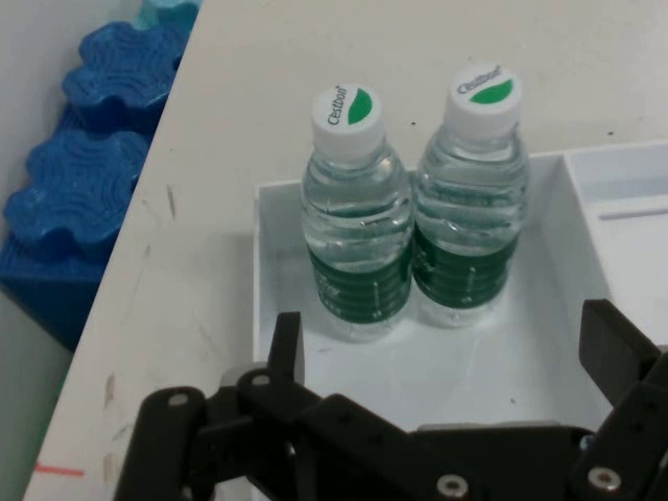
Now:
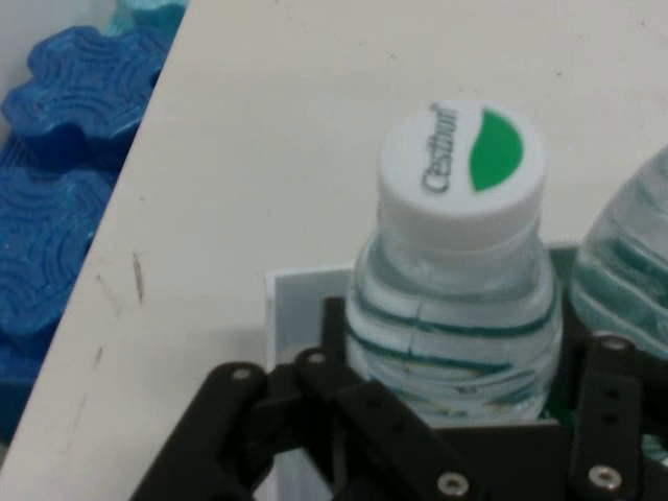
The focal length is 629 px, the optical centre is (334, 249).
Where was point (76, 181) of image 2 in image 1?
[121, 138]
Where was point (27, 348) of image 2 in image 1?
[91, 258]
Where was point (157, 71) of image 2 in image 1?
[178, 57]
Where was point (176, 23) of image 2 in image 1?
[192, 19]
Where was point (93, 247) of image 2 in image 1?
[139, 183]
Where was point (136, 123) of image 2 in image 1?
[164, 96]
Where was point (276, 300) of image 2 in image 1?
[259, 201]
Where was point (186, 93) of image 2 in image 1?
[201, 73]
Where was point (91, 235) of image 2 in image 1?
[135, 176]
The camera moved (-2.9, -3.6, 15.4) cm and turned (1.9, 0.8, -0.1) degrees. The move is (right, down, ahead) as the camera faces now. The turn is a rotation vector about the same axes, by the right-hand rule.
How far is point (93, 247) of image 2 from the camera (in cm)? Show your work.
In image 1: (139, 183)
Lens distortion: small
With the camera's turn undone = (139, 183) rotated by (-1.9, -0.8, 0.1) degrees = (130, 203)
Disparity in y = 203 - 247 = -44 px
Pixels from centre = 203 - 249 = -46 px
Depth = (focal length * move down - pixels from centre * move ahead) / disparity = (629 * (-3.6) - (-46) * 15.4) / (-44) = (-2264.4 - (-708.4)) / (-44) = -1556 / (-44) = 35.4 cm
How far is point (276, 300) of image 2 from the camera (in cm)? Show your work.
In image 1: (259, 201)
Lens distortion: small
With the camera's turn undone = (259, 201) rotated by (-1.9, -0.8, 0.1) degrees = (250, 222)
Disparity in y = 222 - 300 = -78 px
Pixels from centre = 222 - 249 = -27 px
Depth = (focal length * move down - pixels from centre * move ahead) / disparity = (629 * (-3.6) - (-27) * 15.4) / (-78) = (-2264.4 - (-415.8)) / (-78) = -1848.6 / (-78) = 23.7 cm
